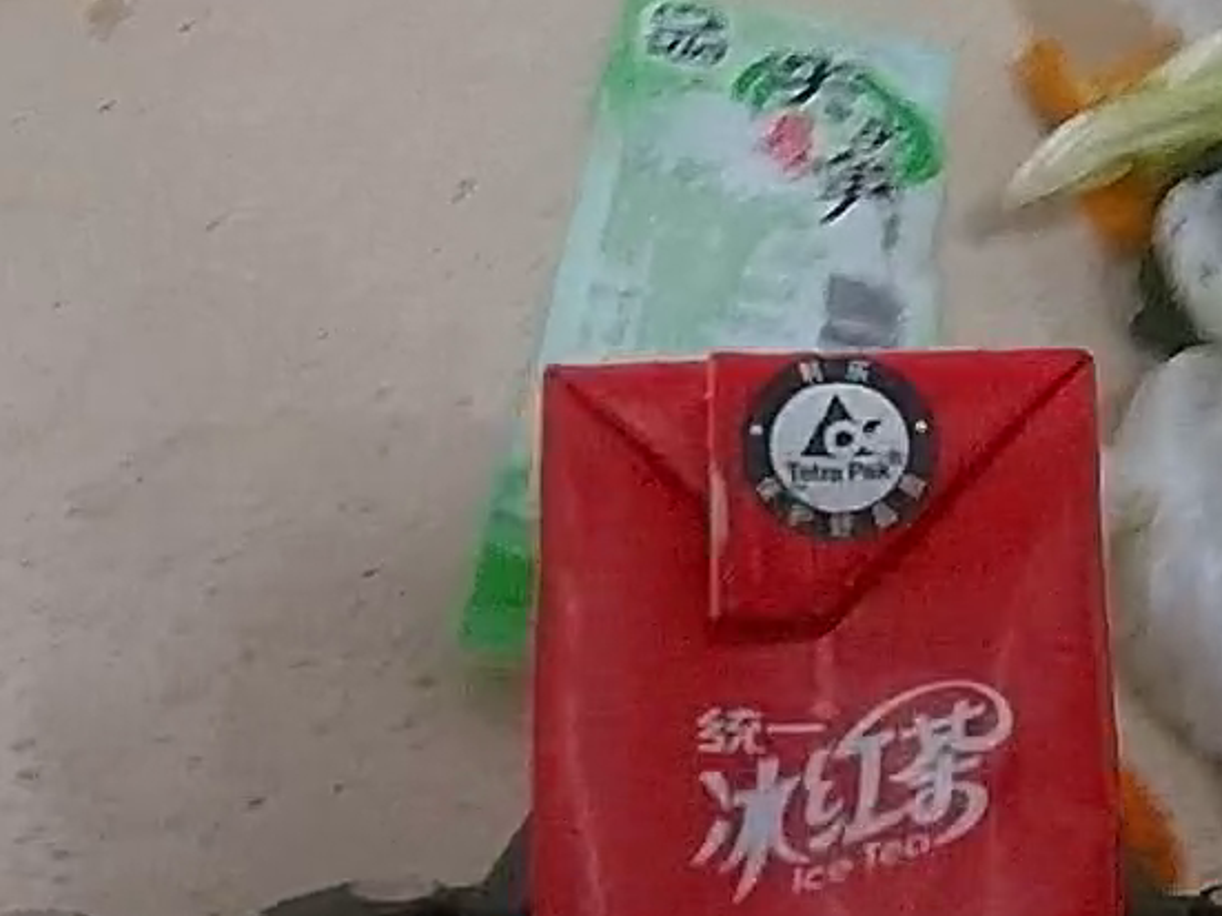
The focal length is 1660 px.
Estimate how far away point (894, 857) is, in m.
0.11
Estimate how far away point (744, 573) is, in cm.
11.1
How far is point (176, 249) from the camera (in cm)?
27.4
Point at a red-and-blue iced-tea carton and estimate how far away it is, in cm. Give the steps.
Location: (828, 717)
Opposite edges: (536, 821), (1112, 810)
Apparent size = √((1112 − 536)² + (821 − 810)²) = 576 px
True size ≈ 3.9 cm
Distance from the camera = focal length × true size ÷ apparent size = 1660 × 3.9 ÷ 576 = 11.2 cm
